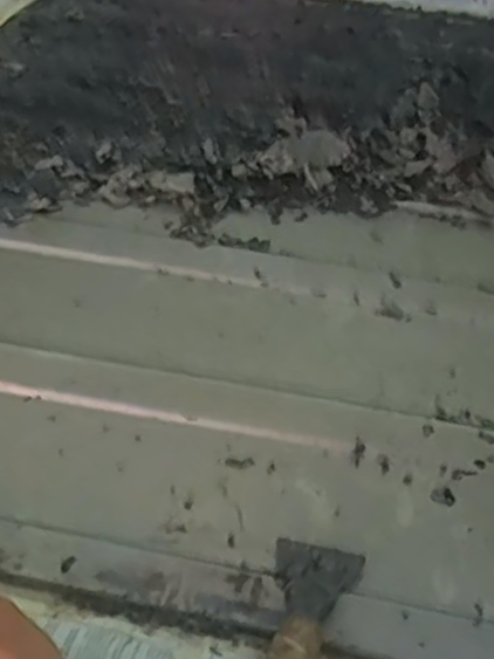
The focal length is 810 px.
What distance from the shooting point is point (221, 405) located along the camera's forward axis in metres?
0.636

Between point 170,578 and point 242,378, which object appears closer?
point 170,578

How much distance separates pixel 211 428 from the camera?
622mm

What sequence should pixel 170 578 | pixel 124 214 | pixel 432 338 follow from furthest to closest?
pixel 124 214
pixel 432 338
pixel 170 578

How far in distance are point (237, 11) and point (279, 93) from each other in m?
0.257

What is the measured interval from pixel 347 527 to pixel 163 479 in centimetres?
13.9

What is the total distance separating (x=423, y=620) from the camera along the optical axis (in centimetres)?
52.5

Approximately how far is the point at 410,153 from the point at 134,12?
1.681 ft

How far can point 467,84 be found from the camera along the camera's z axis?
99.9 cm

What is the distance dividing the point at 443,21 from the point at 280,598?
0.945 meters

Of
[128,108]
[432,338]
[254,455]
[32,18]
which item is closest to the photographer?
[254,455]

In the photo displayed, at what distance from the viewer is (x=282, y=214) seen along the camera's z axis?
807 millimetres

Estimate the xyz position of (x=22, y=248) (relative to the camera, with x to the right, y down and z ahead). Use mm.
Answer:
(-207, -74, 759)

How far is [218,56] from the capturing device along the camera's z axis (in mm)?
1028

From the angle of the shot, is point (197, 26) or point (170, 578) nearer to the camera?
point (170, 578)

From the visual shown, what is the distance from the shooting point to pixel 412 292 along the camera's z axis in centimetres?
72.0

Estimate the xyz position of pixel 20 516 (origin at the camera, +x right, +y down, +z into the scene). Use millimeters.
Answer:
(-160, 133, 576)

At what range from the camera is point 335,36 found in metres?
1.105

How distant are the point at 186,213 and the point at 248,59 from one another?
12.91 inches

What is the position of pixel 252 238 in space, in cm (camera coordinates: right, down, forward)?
(0.5, -8.7, 77.6)

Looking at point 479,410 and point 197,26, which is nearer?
point 479,410

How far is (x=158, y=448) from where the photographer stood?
0.612 metres

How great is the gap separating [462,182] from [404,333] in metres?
0.225
